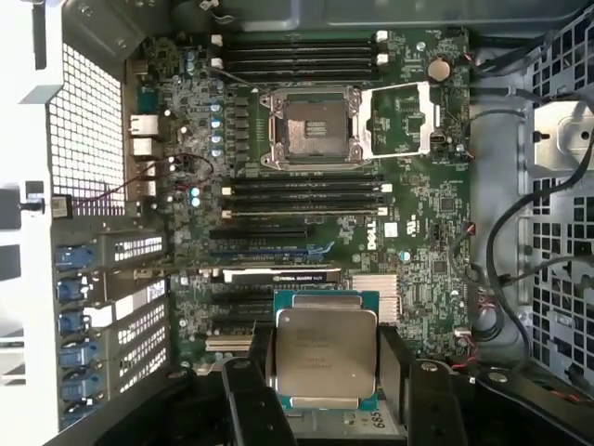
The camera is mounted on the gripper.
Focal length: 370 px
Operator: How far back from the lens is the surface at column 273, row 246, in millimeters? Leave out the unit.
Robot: 344
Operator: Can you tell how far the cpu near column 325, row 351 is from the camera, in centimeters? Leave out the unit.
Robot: 15.6
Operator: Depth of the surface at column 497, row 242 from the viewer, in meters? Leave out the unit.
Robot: 0.361
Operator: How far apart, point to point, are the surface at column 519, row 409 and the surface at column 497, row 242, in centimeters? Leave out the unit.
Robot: 30.3
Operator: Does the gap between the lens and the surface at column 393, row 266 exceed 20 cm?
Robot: Yes
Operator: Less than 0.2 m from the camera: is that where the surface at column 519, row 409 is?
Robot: Yes
